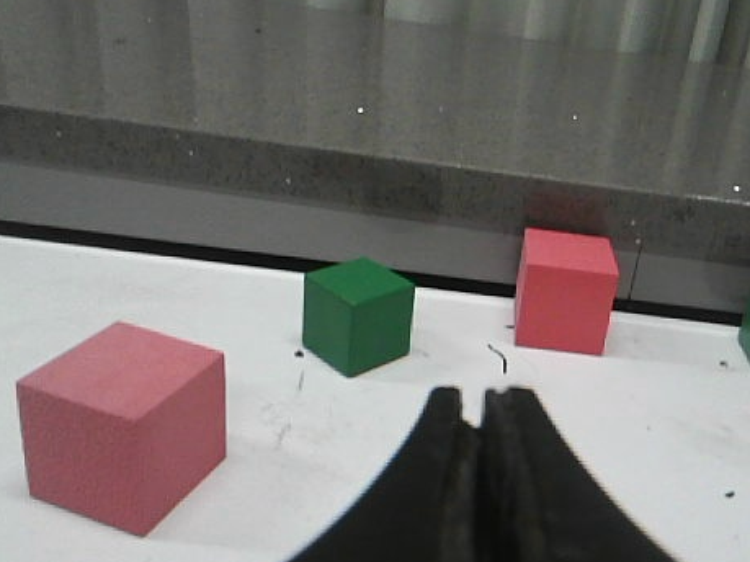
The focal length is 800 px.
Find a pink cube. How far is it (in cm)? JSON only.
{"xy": [121, 414], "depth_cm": 31.9}
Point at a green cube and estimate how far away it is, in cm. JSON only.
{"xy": [357, 316], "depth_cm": 45.3}
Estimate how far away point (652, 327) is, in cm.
57.5
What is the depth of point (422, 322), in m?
0.538
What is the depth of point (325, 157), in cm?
55.3
